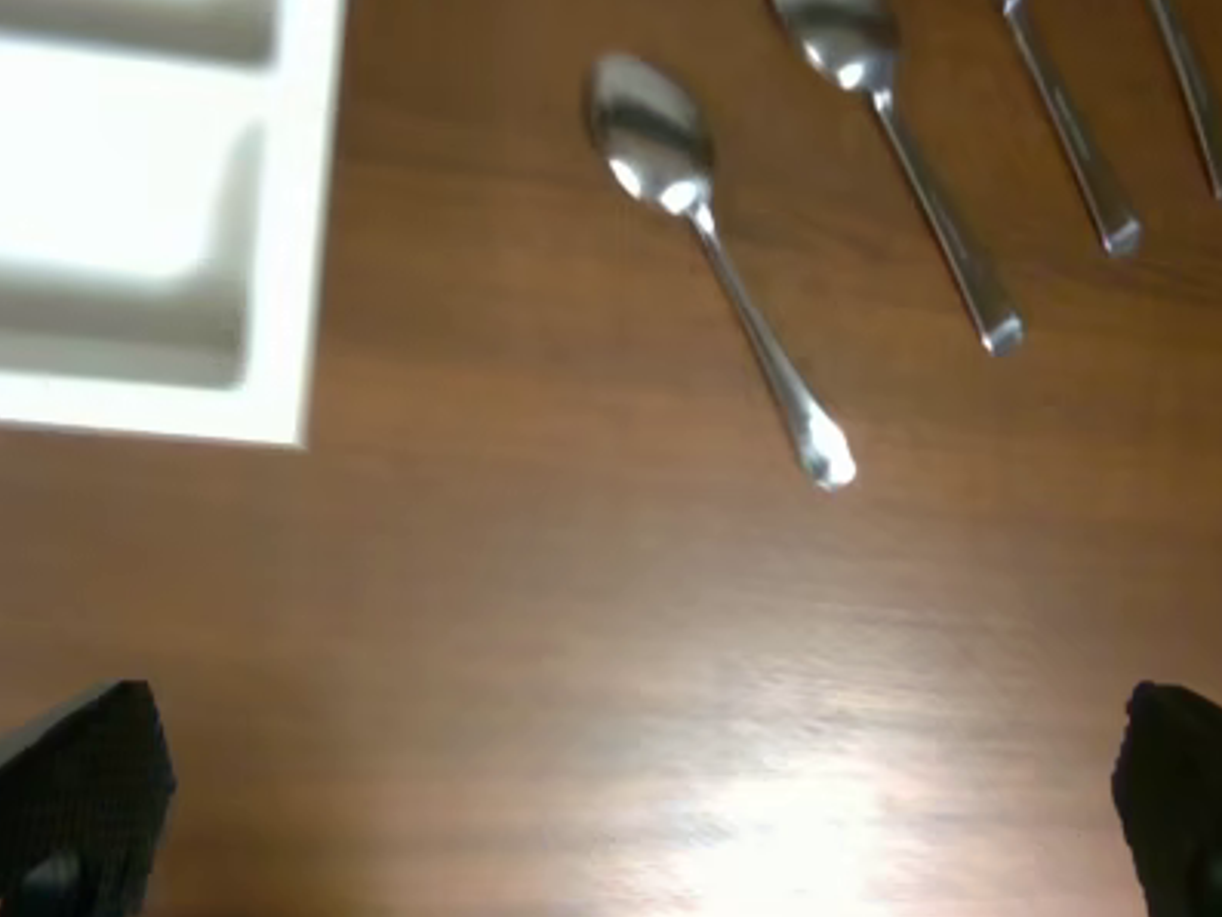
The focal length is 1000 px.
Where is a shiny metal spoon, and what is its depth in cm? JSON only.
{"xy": [644, 118], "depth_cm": 38.7}
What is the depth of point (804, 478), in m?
0.412
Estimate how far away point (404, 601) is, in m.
0.382
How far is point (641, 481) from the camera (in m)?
0.397
